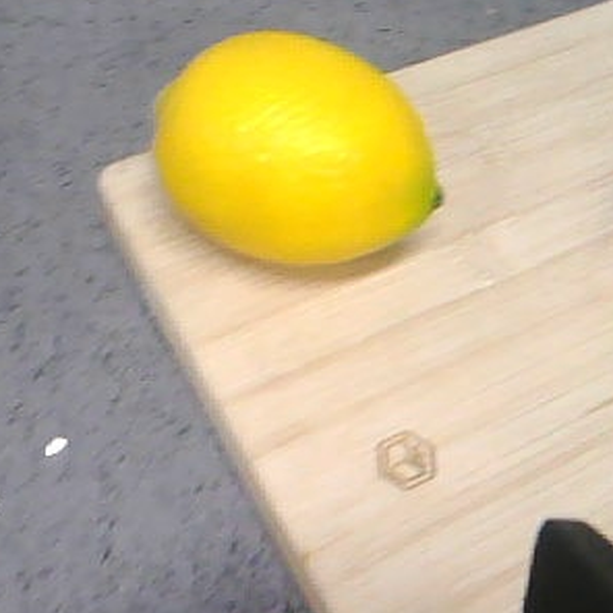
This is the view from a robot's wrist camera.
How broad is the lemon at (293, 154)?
approximately 7.5 cm

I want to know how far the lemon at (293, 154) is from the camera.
approximately 28.1 cm

